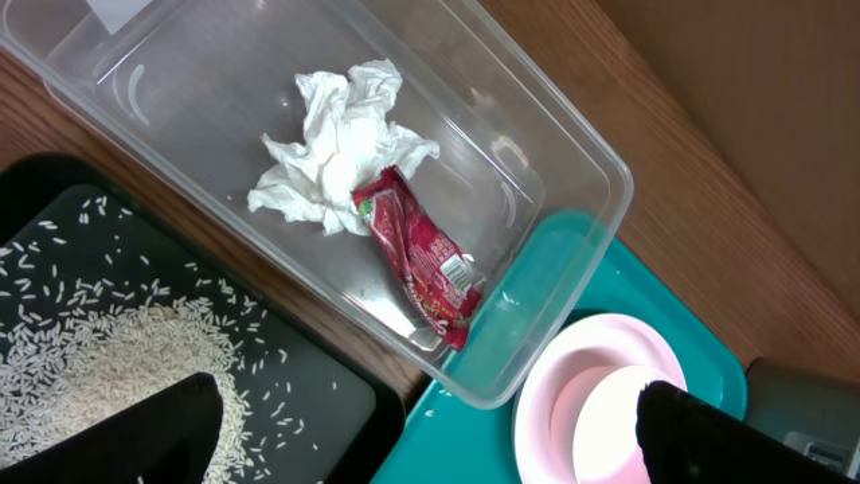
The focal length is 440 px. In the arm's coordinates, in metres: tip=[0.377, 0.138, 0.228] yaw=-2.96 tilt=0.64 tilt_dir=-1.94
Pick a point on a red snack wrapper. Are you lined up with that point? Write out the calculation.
Red snack wrapper: pixel (423, 256)
Spot straight below the gripper: (311, 314)
Error right in the image ≈ 0.072 m
Error up in the image ≈ 0.043 m
Image right, in the arm's axes = (cos(yaw), sin(yaw)) = (cos(-2.96), sin(-2.96)) = (-0.984, -0.181)
Image up, in the arm's axes = (-sin(yaw), cos(yaw)) = (0.181, -0.984)
Move = error right × image right + error up × image up = 0.072 × (-0.984, -0.181) + 0.043 × (0.181, -0.984) = (-0.063, -0.055) m
Goal = tip + move = (0.377, 0.138) + (-0.063, -0.055) = (0.314, 0.083) m
Distance to move = √((-0.063)² + (-0.055)²) = 0.084 m
Lined up (within 0.02 m)? 0.084 ≥ 0.02, so no
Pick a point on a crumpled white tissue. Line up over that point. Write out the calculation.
Crumpled white tissue: pixel (336, 148)
Spot straight below the gripper: (311, 314)
Error right in the image ≈ 0.007 m
Error up in the image ≈ 0.108 m
Image right, in the arm's axes = (cos(yaw), sin(yaw)) = (cos(-2.96), sin(-2.96)) = (-0.984, -0.181)
Image up, in the arm's axes = (-sin(yaw), cos(yaw)) = (0.181, -0.984)
Move = error right × image right + error up × image up = 0.007 × (-0.984, -0.181) + 0.108 × (0.181, -0.984) = (0.013, -0.108) m
Goal = tip + move = (0.377, 0.138) + (0.013, -0.108) = (0.390, 0.030) m
Distance to move = √(0.013² + (-0.108)²) = 0.109 m
Lined up before the move (within 0.02 m)? 0.109 ≥ 0.02, so no
